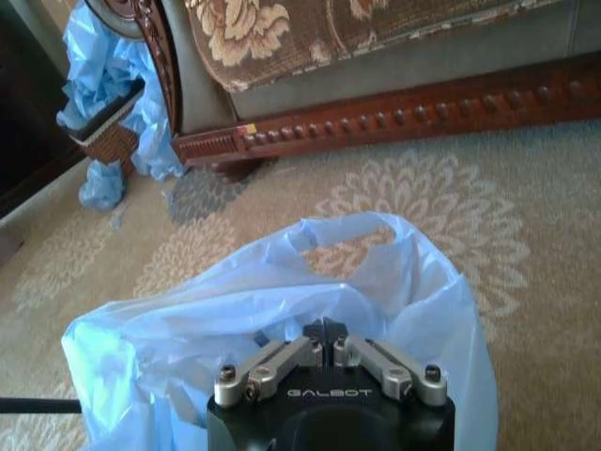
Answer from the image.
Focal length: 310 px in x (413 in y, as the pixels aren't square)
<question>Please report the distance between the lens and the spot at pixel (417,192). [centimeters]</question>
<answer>67.3cm</answer>
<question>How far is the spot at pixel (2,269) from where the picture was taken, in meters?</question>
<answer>1.236m</answer>
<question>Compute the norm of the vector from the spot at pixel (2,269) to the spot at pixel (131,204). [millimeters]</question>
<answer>612mm</answer>
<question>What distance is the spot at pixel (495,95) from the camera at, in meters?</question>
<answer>0.539m</answer>
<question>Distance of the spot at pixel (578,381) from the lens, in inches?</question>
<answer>15.6in</answer>
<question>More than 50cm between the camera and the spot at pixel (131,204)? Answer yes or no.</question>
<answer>yes</answer>
